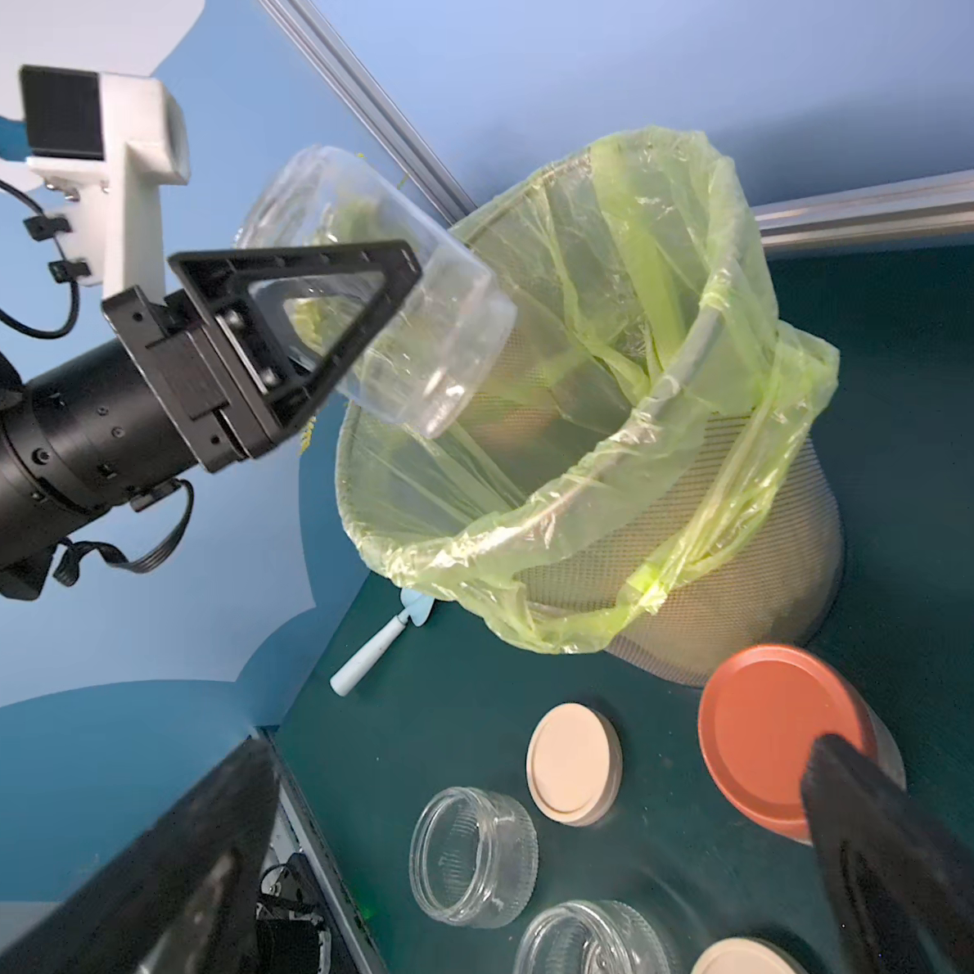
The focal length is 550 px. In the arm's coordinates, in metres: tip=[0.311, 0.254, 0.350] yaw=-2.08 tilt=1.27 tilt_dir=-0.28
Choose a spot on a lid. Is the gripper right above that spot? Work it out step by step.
Lid: pixel (778, 697)
Where the gripper would land: (897, 930)
Error right in the picture ≈ -0.004 m
Error up in the picture ≈ 0.083 m
Picture right, in the arm's axes = (cos(yaw), sin(yaw)) = (cos(-2.08), sin(-2.08)) = (-0.487, -0.873)
Picture up, in the arm's axes = (-sin(yaw), cos(yaw)) = (0.873, -0.487)
Move = error right * picture right + error up * picture up = -0.004 * (-0.487, -0.873) + 0.083 * (0.873, -0.487) = (0.074, -0.037) m
Goal = tip + move = (0.311, 0.254) + (0.074, -0.037) = (0.385, 0.217) m
Distance to move = sqrt(0.074^2 + (-0.037)^2) = 0.083 m
Lined up (within 0.02 m)? 0.083 >= 0.02, so no
